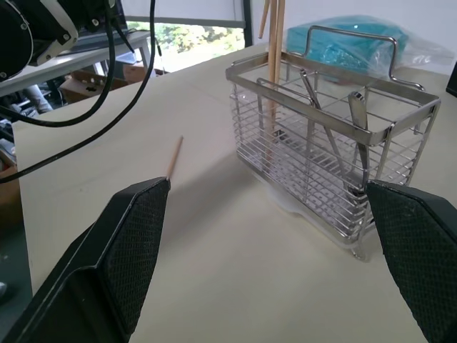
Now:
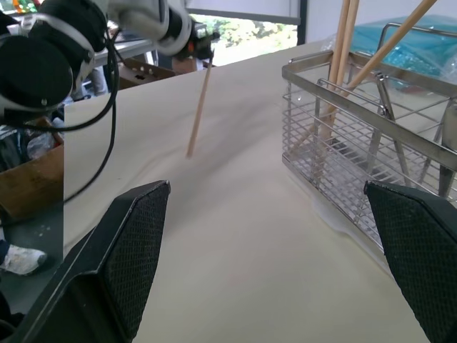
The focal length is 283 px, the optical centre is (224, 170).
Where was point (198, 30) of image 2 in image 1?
[148, 37]
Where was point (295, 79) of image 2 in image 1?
[238, 80]
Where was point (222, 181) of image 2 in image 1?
[183, 181]
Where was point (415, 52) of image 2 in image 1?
[345, 48]
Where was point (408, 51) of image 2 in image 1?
[339, 48]
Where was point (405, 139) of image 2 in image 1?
[330, 124]
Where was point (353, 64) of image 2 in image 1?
[289, 63]
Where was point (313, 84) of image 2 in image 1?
[253, 83]
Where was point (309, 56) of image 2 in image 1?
[249, 58]
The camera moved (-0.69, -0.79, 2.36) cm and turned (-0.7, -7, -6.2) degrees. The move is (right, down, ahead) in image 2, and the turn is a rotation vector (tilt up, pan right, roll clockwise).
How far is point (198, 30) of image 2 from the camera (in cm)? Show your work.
Match in image 1: (148, 37)
Lens distortion: small
Corrected for the turn = (148, 37) rotated by (0.7, 7, 6.2) degrees = (198, 30)
Shift in x = 198 - 198 = 0 px, too small to triangulate
Depth by eye ≈ 40.6 cm
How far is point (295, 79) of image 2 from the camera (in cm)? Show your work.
Match in image 1: (238, 80)
Lens distortion: small
Corrected for the turn = (238, 80) rotated by (0.7, 7, 6.2) degrees = (283, 79)
Shift in x = 283 - 295 = -12 px
Pixels from centre = 283 - 224 = 59 px
Depth = (focal length · move right - pixels from centre · move ahead) / shift = (283 · (-0.69) - 59 · 2.36) / (-12) = (-195.27 - 139.24) / (-12) = -334.51 / (-12) = 27.9 cm
